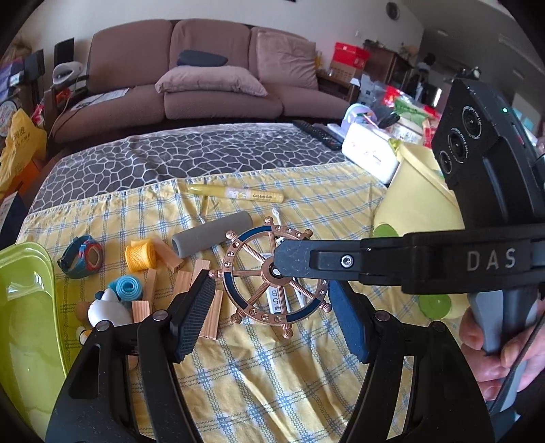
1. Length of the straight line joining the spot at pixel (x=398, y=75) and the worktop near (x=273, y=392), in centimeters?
303.9
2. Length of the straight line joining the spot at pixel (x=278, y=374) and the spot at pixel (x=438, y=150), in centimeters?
22.9
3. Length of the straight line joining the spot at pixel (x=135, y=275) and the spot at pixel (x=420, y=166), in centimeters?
33.9
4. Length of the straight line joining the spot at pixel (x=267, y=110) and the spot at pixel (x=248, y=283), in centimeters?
100.9
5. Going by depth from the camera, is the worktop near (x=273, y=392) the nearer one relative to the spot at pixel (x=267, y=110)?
yes
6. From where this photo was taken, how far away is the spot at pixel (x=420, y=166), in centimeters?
18.9
